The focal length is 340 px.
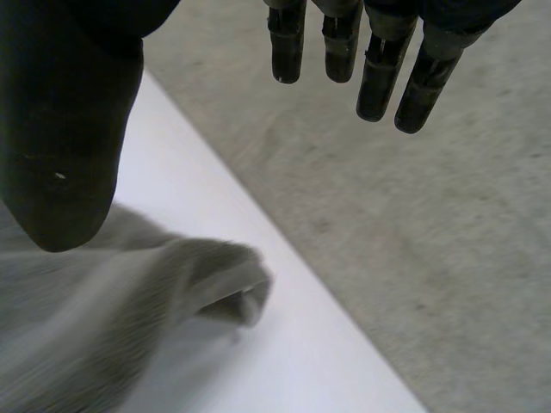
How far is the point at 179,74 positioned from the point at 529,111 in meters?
0.622

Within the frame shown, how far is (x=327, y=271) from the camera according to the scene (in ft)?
1.963

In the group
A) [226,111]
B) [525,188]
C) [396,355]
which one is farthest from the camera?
[226,111]

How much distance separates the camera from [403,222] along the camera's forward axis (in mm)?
535

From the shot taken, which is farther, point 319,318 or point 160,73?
point 160,73

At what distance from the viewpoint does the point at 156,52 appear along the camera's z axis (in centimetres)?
74.1

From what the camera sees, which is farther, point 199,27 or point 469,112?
point 199,27

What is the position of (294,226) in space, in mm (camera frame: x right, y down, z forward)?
(41, 42, 621)

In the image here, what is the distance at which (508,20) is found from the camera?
456mm

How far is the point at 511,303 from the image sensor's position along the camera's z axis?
475 millimetres

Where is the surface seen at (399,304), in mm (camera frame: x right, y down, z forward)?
(206, 163, 546)

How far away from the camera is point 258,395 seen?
14.58 inches

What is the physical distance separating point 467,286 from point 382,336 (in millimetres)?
158

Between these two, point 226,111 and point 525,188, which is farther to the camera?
point 226,111

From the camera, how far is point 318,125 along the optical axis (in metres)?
0.587

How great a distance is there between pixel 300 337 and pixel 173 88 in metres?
0.563

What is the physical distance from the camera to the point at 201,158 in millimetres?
624

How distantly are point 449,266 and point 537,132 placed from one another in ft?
0.711

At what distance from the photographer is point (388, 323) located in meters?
0.556

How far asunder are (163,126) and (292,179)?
0.825 feet

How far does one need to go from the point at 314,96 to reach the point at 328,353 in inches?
16.19

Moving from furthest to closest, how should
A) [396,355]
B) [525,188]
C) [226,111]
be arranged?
[226,111] → [396,355] → [525,188]

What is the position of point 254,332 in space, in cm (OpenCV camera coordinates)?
(-2.3, 16.4, 43.0)
